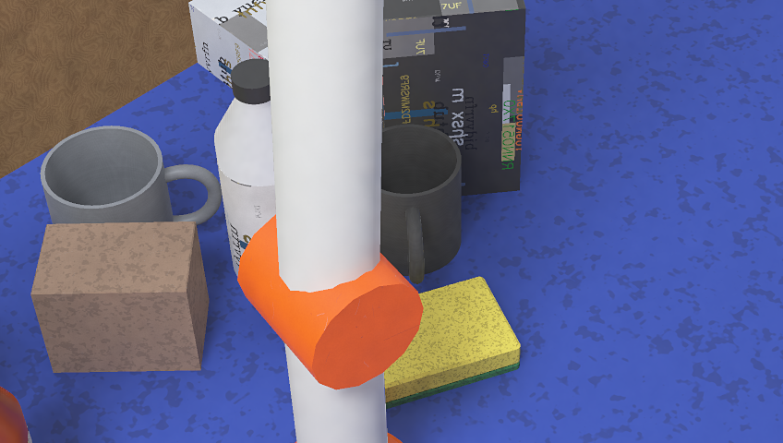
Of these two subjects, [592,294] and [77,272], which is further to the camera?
[592,294]

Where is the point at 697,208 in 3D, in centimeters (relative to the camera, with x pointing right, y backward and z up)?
(22.2, -113.2, 1.0)

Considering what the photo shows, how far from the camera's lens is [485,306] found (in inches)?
40.90

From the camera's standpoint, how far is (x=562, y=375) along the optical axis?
1026 millimetres

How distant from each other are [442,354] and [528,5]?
0.409 meters

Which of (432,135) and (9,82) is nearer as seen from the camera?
(432,135)

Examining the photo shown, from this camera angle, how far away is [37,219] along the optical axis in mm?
1146

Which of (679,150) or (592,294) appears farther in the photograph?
(679,150)

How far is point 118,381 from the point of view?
40.74 inches

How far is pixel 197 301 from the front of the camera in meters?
1.028

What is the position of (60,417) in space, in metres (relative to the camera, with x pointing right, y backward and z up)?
(-0.215, -1.015, -0.128)

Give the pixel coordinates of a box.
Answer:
(460,80)

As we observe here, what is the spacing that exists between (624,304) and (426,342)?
0.148 metres

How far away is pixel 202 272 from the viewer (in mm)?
1054

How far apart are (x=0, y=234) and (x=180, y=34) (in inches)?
24.13

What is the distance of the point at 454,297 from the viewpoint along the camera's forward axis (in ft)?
3.430

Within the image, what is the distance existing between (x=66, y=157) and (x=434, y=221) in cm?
26.2

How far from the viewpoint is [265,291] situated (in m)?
0.800
